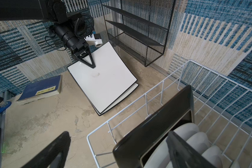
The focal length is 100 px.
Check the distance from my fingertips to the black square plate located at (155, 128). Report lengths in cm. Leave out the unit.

10.2

